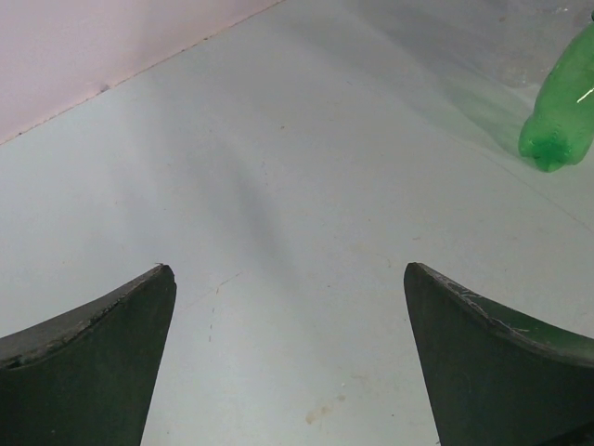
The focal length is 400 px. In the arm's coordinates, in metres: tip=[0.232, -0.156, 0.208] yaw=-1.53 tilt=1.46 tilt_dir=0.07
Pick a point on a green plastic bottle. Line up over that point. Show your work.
Green plastic bottle: pixel (591, 81)
Where the gripper would land: (337, 382)
Offset right in the picture: about 0.212 m
Offset up in the picture: about 0.184 m
Picture right, in the arm's axes = (cos(yaw), sin(yaw)) = (cos(-1.53), sin(-1.53)) = (0.041, -0.999)
Picture up, in the arm's axes = (-sin(yaw), cos(yaw)) = (0.999, 0.041)
Move = offset right * picture right + offset up * picture up = 0.212 * (0.041, -0.999) + 0.184 * (0.999, 0.041) = (0.193, -0.204) m
New position = tip + move = (0.232, -0.156) + (0.193, -0.204) = (0.425, -0.360) m
Length of the move = sqrt(0.193^2 + (-0.204)^2) = 0.281 m
Lined up before moving (within 0.02 m)? 0.281 >= 0.02, so no
